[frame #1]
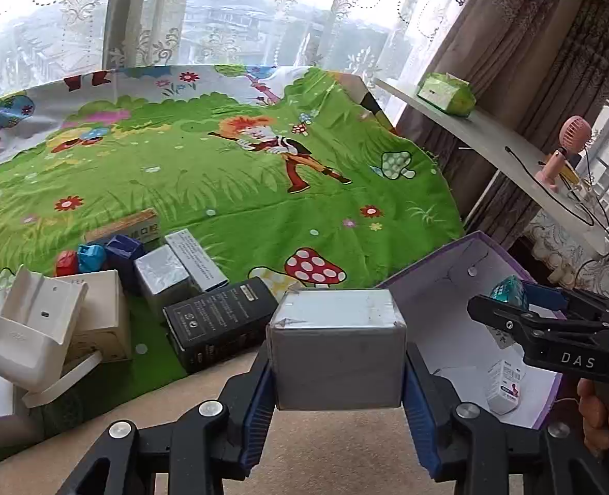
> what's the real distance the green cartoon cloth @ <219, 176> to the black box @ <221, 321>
25.4 cm.
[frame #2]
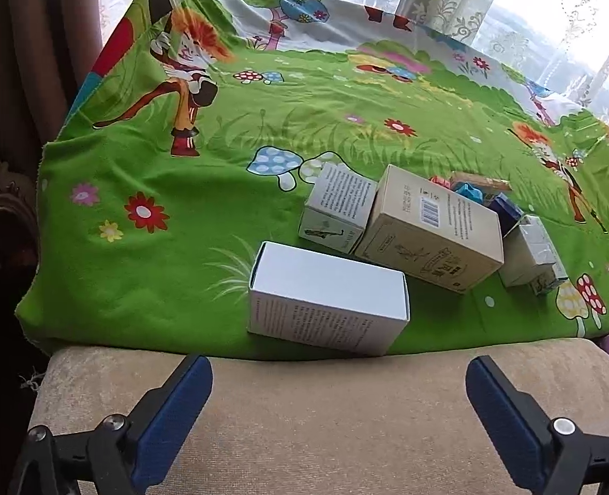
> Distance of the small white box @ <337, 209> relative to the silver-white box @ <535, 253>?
16.8 cm.
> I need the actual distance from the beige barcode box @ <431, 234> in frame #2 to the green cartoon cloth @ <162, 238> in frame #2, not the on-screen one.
18.1 cm.
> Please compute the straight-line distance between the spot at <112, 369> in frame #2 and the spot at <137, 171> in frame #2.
14.9 cm.
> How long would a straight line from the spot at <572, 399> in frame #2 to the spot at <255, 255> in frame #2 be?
22.5 cm.
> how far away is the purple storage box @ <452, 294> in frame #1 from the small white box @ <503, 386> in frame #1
19.6 cm.
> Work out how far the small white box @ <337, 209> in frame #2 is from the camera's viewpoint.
19.9 cm.
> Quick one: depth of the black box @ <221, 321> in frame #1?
21.8 cm.
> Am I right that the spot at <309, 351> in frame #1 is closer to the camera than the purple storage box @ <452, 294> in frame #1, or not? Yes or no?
Yes.
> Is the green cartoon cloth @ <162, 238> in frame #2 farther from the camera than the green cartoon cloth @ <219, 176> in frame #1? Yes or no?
No.
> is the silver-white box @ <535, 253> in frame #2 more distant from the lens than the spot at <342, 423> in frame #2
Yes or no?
Yes.
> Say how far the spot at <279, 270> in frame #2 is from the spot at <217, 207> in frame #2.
9.6 cm.
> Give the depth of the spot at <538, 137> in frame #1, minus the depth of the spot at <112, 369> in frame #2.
100.6 cm.
